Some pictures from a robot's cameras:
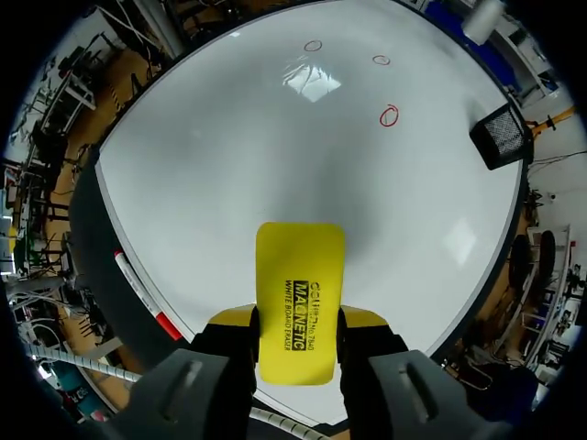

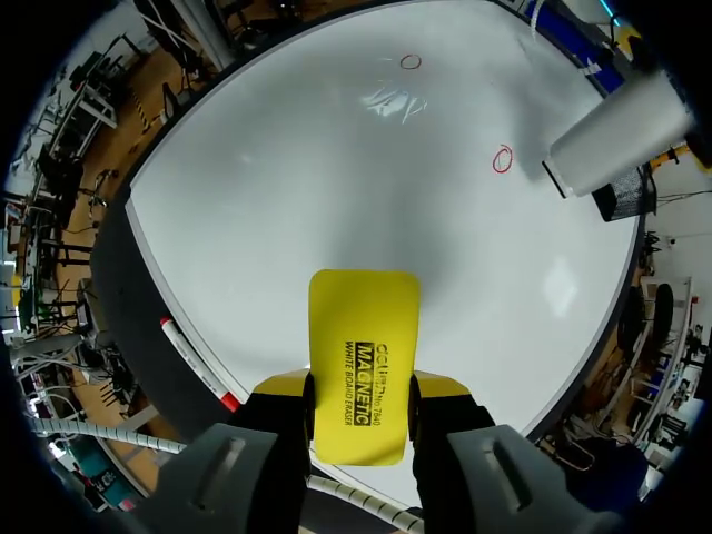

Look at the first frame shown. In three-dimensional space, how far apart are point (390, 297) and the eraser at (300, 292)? 13.3 cm.
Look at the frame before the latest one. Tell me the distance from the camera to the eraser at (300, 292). 9.2 cm.
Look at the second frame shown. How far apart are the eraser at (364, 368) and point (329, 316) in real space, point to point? 2.6 cm.
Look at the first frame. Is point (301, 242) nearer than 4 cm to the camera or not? No.
